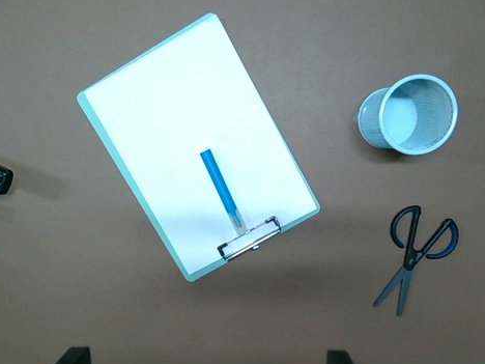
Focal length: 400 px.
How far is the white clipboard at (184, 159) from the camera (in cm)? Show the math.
Actual span: about 22.0 cm
Opposite edges: (133, 191), (267, 110)
Span in pixels = sqrt((267 - 133)^2 + (191 - 110)^2) = 157 px
Depth = focal length * actual span / span in pixels = 400 * 22.0 / 157 = 56.1 cm
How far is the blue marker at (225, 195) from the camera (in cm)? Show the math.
Actual span: about 12.8 cm
Opposite edges: (204, 150), (243, 233)
Span in pixels = sqrt((243 - 204)^2 + (233 - 150)^2) = 92 px
Depth = focal length * actual span / span in pixels = 400 * 12.8 / 92 = 55.7 cm
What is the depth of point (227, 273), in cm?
59.0
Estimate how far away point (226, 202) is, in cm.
56.2
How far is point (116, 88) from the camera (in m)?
0.551
